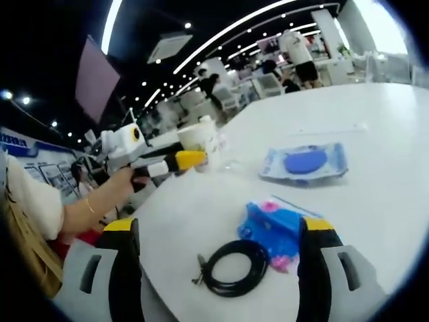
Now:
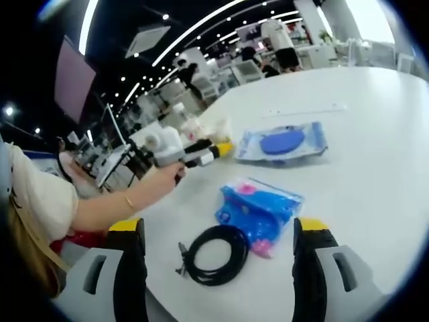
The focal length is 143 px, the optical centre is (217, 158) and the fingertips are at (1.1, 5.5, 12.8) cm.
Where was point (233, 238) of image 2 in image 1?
[253, 253]
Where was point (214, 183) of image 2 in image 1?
[237, 198]
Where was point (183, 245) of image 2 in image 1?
[202, 256]
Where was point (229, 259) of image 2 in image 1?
[248, 272]
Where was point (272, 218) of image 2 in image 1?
[293, 236]
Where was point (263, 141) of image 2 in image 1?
[286, 160]
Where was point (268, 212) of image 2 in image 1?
[290, 230]
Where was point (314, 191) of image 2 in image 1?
[336, 212]
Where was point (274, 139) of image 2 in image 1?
[297, 159]
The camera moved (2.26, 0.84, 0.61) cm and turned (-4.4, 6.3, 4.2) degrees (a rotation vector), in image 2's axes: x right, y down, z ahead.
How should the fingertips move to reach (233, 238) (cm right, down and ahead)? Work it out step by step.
Match in image 1: (253, 253)
Lens distortion: too large to triangulate
Depth by eye ≈ 19.2 cm
Right of the camera ≈ 2.5 cm
Down from the camera ≈ 12.2 cm
Offset = (right, down, depth) - fingertips = (2.5, 12.2, 19.2) - (1.1, 5.5, 12.8) = (1.4, 6.7, 6.4) cm
Would closing now pinch that exact spot? no
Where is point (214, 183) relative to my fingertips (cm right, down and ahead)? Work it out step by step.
Match in image 1: (237, 198)
Lens distortion: small
Without the rotation = (237, 198) rotated by (4.4, -6.3, -4.2) degrees = (223, 185)
Disparity in x = 223 - 214 = 9 px, too small to triangulate
Depth by eye ≈ 32.3 cm
Right of the camera = (x - centre x) · depth / focal length = (214 - 217) · 32.3 / 143 = -0.7 cm
Down from the camera = (y - centre y) · depth / focal length = (183 - 158) · 32.3 / 143 = 5.6 cm
Offset = (right, down, depth) - fingertips = (-0.7, 5.6, 32.3) - (1.1, 5.5, 12.8) = (-1.8, 0.1, 19.5) cm
Would closing now pinch that exact spot? no
